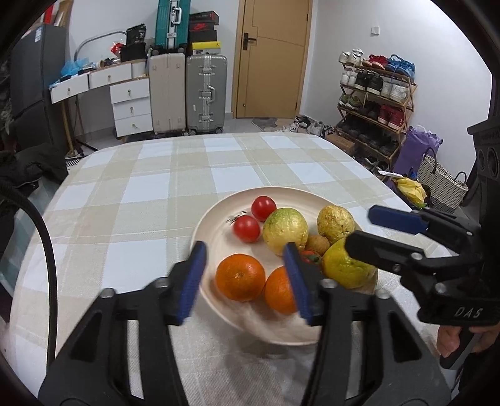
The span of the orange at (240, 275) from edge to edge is 5 cm.
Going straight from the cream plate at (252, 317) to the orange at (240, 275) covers 5 cm.
